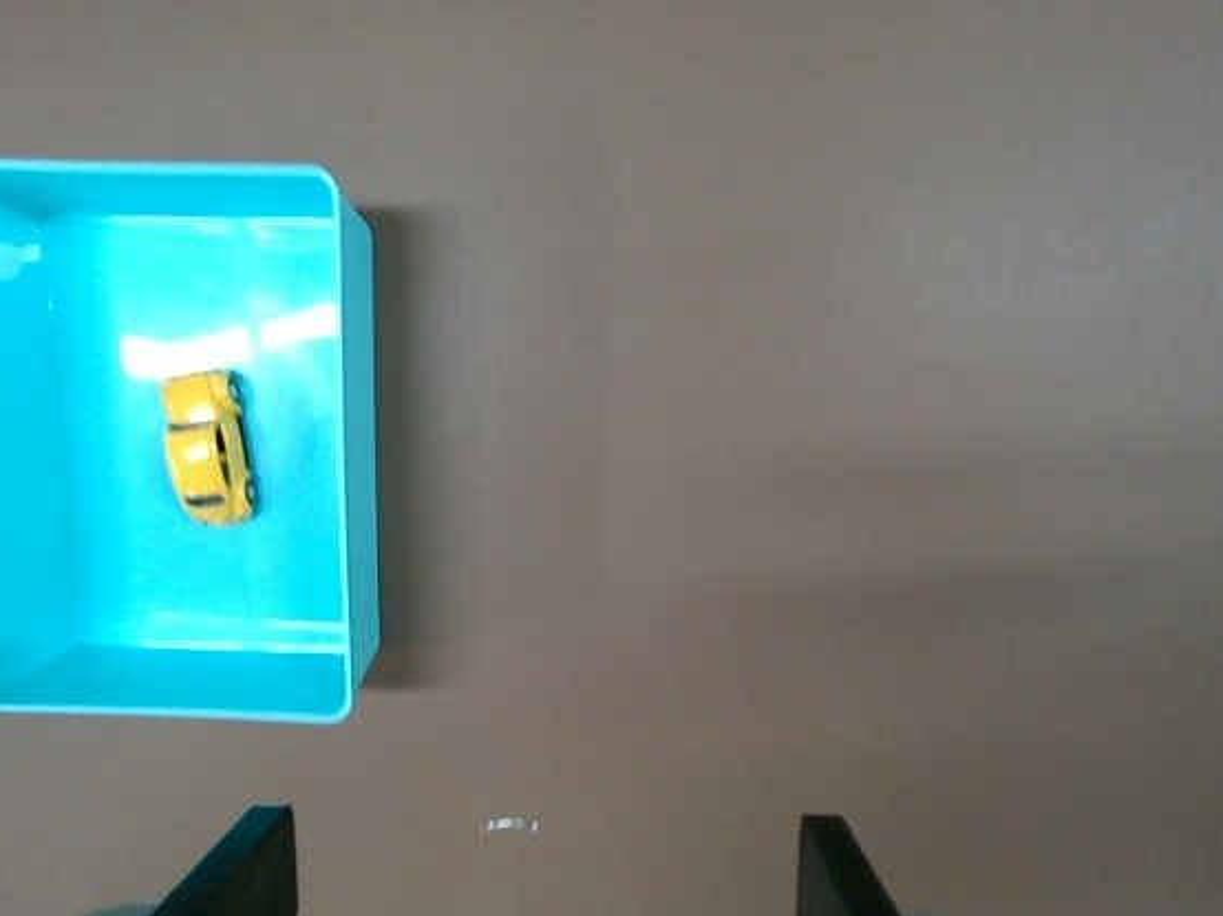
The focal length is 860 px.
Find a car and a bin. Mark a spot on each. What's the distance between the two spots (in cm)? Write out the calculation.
Car: pixel (210, 444), depth ≈ 55.9 cm
Bin: pixel (360, 440), depth ≈ 54.3 cm
Offset in the image plane ≈ 10.4 cm
Depth offset = 55.9 - 54.3 = 1.6 cm
Total distance = sqrt(offset in the image plane^2 + depth offset^2) = sqrt(10.4^2 + 1.6^2) = 10.5 cm
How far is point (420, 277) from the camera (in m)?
0.570
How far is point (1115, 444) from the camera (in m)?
0.588
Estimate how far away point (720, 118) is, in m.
0.551
